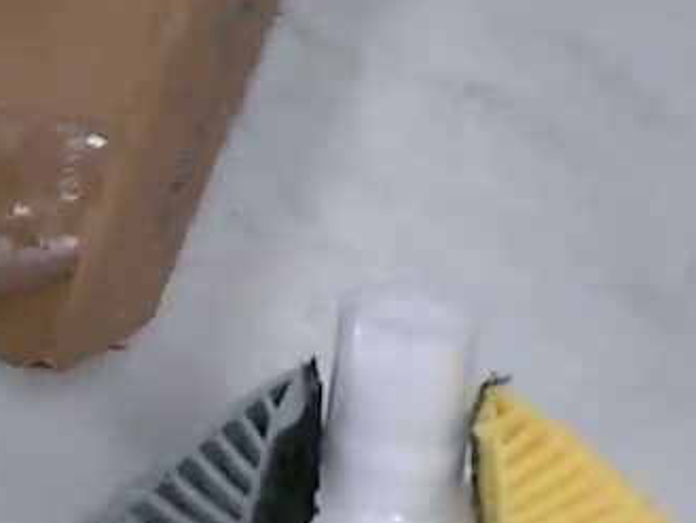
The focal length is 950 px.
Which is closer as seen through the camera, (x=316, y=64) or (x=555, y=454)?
(x=555, y=454)

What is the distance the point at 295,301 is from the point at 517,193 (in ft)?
0.215

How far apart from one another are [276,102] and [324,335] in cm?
6.2

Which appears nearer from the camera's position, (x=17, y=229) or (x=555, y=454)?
(x=555, y=454)

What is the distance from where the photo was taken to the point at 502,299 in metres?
0.239

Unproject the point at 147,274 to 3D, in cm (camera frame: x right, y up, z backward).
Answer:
(-5.1, -0.3, -24.5)

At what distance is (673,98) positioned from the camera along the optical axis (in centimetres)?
22.3

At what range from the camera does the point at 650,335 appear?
0.231 m

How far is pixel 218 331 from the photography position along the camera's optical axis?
0.261 m

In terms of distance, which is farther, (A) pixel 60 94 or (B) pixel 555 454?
(A) pixel 60 94

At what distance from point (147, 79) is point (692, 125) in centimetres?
12.6

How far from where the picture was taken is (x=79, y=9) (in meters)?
0.255

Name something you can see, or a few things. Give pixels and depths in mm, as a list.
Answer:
- cardboard box [210,60]: 223 mm

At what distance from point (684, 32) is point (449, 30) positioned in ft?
0.182

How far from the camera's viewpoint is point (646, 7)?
22.1 cm

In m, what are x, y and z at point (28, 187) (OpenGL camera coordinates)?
(-0.086, 0.020, -0.263)

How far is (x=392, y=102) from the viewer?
240 millimetres

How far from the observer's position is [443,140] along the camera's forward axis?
23.8 cm
